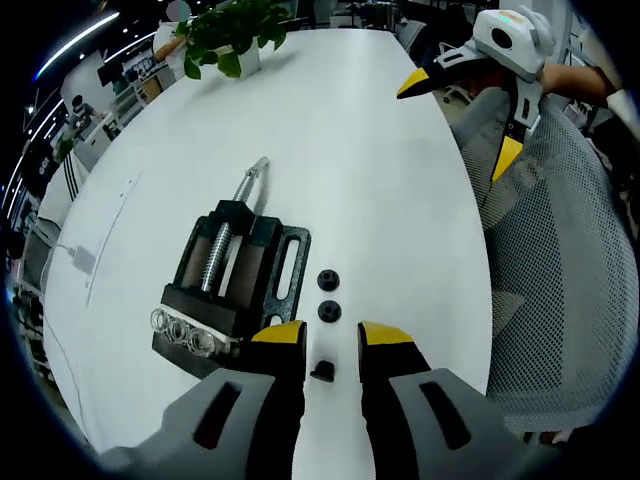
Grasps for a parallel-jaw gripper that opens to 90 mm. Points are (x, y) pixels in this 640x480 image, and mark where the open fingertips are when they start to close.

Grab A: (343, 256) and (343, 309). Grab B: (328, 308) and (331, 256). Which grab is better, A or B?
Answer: B

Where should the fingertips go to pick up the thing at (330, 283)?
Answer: [[308, 259], [349, 305]]

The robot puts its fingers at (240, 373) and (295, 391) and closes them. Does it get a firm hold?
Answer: No

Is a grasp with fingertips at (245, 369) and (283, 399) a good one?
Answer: No

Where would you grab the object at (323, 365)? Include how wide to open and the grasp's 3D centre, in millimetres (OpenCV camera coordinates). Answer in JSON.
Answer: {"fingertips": [[302, 359], [347, 382]], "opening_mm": 39, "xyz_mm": [-2, 106, 137]}

